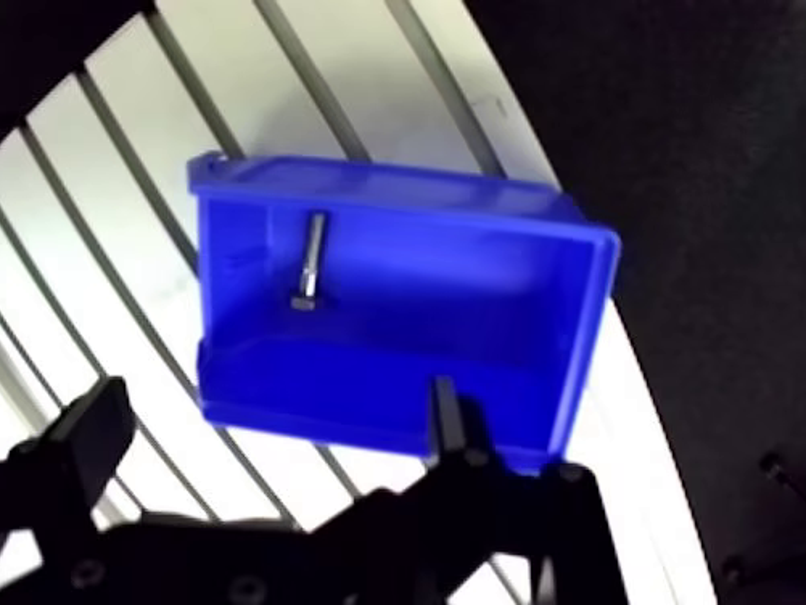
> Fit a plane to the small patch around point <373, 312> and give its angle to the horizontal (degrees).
10 deg
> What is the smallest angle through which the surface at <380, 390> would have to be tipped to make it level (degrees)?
85 deg
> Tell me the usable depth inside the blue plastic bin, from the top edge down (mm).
70 mm
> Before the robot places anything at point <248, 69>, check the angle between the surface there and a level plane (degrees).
0 deg
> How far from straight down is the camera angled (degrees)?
24 deg
